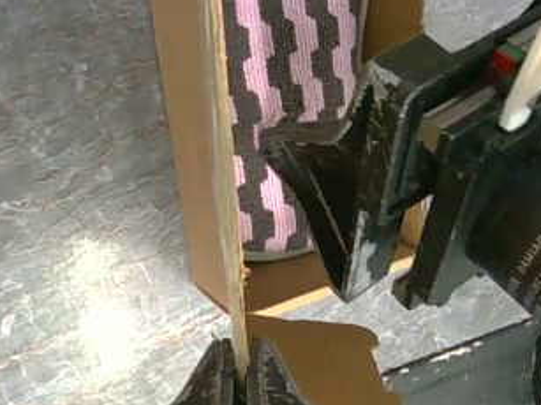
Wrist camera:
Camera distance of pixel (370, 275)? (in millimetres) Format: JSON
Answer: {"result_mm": 241}
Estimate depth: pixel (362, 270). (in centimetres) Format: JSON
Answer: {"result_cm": 23.5}
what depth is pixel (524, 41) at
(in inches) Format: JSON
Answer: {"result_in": 7.2}
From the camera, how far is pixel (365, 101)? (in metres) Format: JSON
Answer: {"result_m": 0.191}
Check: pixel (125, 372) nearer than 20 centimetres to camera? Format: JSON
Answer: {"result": false}
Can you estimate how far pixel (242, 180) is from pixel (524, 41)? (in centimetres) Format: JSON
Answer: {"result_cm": 13.6}
